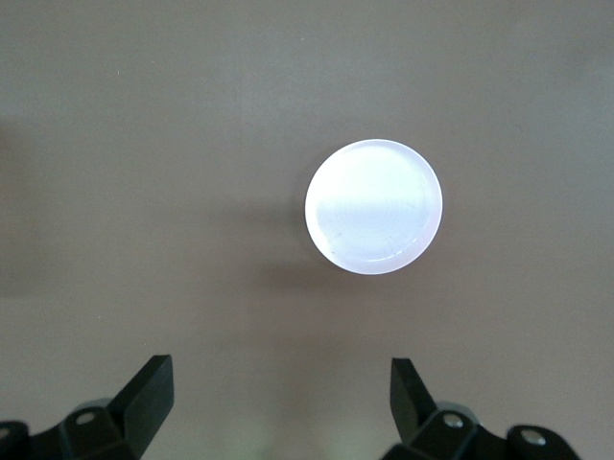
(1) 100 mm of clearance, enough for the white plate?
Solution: No
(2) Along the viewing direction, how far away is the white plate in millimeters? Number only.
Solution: 508
